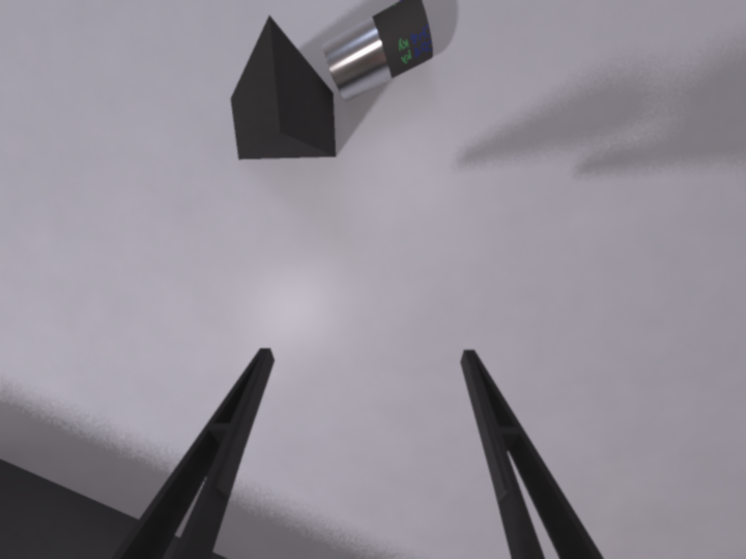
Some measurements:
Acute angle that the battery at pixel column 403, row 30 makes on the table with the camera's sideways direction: 21 degrees
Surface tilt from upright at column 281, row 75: 0 degrees
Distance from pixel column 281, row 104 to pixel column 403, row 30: 3.6 inches
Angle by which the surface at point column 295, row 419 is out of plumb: 90 degrees
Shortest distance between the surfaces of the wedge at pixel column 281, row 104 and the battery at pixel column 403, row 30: 0.2 inches
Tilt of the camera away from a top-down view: 18 degrees
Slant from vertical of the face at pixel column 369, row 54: 70 degrees
